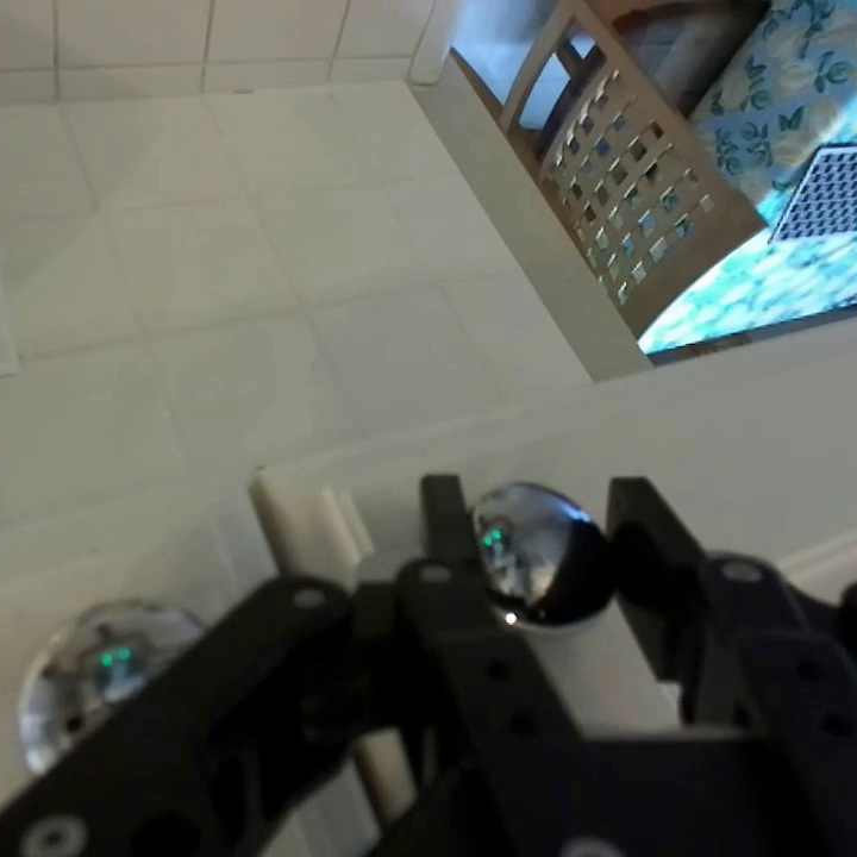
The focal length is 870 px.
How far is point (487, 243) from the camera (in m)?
0.68
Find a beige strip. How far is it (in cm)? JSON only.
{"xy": [288, 525], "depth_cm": 17.1}
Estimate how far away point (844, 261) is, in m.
1.91
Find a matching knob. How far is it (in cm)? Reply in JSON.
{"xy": [98, 677], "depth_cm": 13.1}
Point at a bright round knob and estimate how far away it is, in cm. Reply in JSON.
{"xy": [532, 557], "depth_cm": 16.6}
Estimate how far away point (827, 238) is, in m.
1.76
